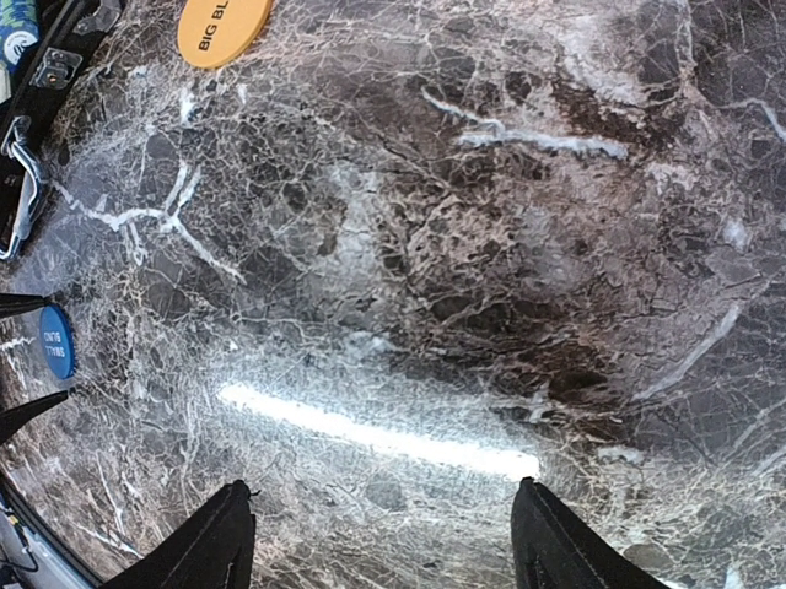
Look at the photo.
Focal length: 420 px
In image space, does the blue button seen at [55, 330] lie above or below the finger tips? Above
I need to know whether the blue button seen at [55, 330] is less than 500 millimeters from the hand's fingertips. Yep
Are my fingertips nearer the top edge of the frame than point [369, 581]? Yep
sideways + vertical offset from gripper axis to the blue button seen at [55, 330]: 205 millimeters left and 23 millimeters down
